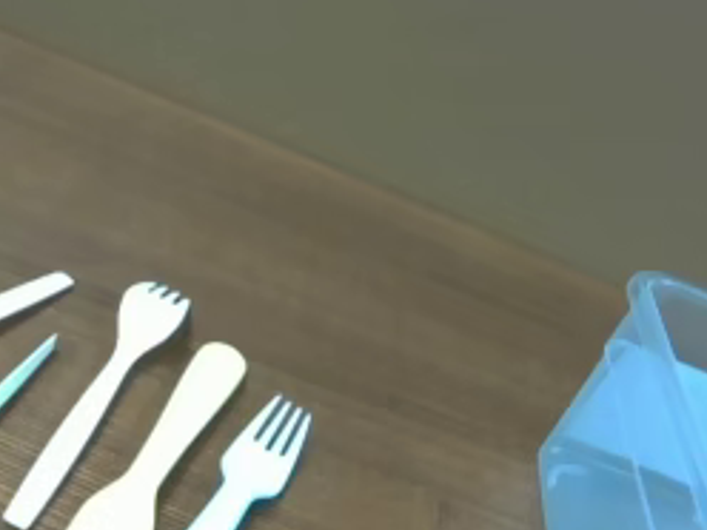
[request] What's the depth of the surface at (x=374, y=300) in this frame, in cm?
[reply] 50.9 cm.
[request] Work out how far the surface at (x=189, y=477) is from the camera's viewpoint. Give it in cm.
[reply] 34.1 cm.
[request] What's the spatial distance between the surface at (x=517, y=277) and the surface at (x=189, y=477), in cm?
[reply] 32.0 cm.
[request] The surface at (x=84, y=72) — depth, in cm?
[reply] 59.9 cm.
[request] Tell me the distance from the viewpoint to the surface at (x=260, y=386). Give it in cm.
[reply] 40.6 cm.
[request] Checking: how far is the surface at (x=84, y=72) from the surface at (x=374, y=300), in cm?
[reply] 25.5 cm.
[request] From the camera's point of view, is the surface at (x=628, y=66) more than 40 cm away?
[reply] Yes.
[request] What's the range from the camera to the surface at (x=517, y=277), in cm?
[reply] 60.7 cm.
